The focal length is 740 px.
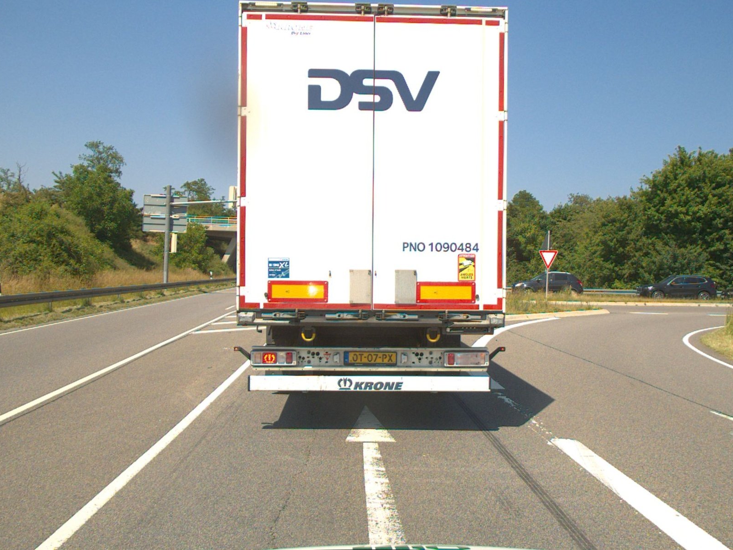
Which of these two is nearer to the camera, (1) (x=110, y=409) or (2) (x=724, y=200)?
(1) (x=110, y=409)

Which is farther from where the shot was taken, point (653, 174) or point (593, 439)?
point (653, 174)

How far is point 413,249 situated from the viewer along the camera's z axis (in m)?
7.18

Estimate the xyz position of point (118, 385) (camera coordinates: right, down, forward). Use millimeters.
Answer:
(-3291, 1403, 9867)

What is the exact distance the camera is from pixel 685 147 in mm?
53691

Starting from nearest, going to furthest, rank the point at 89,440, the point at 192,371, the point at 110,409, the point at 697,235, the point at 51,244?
the point at 89,440 < the point at 110,409 < the point at 192,371 < the point at 51,244 < the point at 697,235

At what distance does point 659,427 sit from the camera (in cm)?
756

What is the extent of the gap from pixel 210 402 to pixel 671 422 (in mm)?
5177

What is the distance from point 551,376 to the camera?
1118cm

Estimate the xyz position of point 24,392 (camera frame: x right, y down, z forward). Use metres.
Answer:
(-4.28, 1.40, 9.28)

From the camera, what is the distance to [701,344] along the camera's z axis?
18505mm

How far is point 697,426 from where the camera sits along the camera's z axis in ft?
24.9

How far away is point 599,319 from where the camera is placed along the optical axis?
2628 centimetres

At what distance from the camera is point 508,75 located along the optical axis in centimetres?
710

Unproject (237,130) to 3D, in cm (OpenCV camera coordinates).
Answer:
(-120, -128, 685)

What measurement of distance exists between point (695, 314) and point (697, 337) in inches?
439

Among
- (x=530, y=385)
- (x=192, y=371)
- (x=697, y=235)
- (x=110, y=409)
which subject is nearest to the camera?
(x=110, y=409)

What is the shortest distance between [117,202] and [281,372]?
65.6 m

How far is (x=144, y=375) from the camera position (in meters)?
11.0

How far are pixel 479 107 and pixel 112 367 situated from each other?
287 inches

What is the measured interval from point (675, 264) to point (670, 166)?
6.97m

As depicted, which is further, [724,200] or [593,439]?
[724,200]

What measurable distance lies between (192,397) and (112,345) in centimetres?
653
